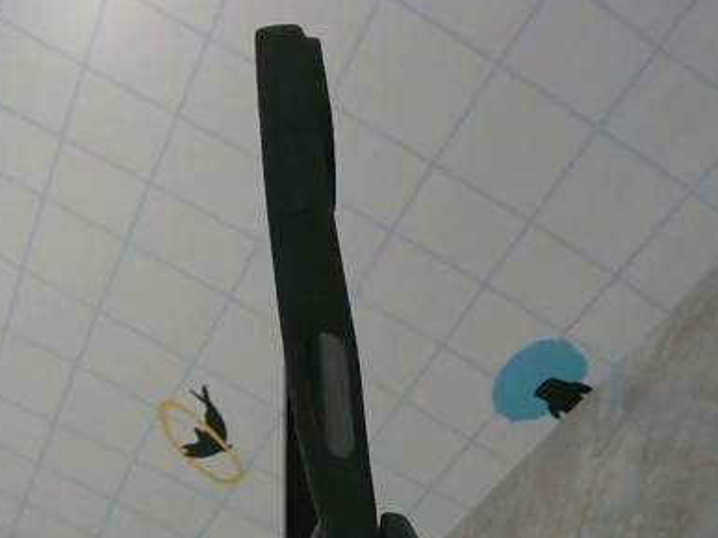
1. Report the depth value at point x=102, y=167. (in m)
0.552 meters.
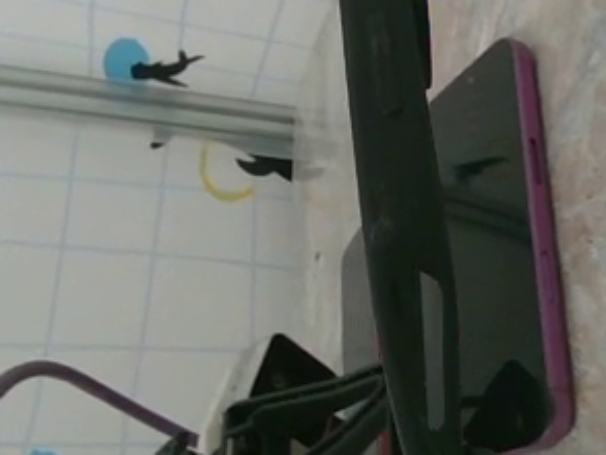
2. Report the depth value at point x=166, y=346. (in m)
0.766 meters.
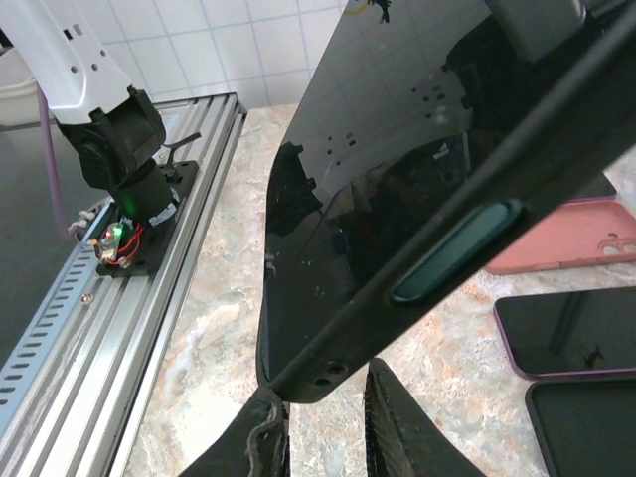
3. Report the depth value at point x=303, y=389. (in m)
0.077 meters.
